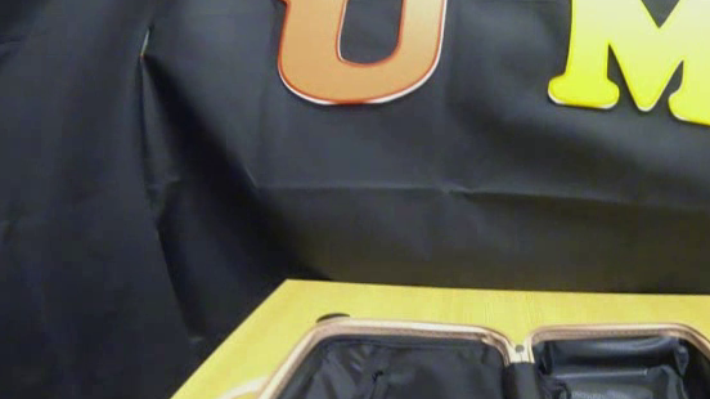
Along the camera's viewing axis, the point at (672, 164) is 470 millimeters out.
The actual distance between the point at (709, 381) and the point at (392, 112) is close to 558 millimeters.
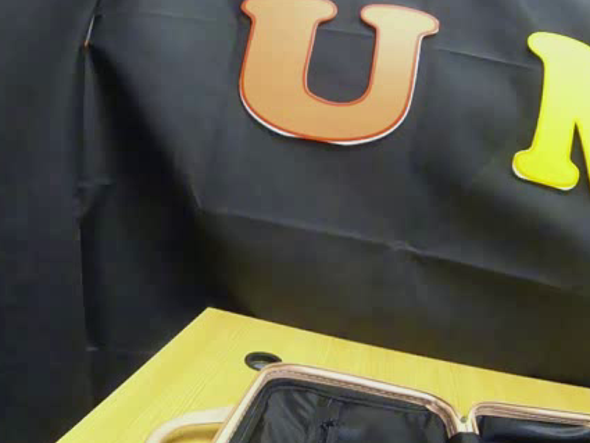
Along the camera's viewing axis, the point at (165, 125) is 632 millimeters out.
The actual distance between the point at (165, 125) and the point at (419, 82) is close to 375 millimeters.
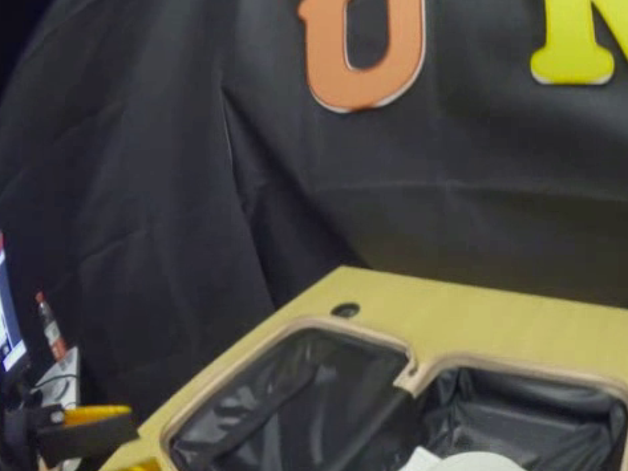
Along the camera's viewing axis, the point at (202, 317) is 740 millimeters out.
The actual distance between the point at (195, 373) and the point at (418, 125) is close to 600 millimeters.
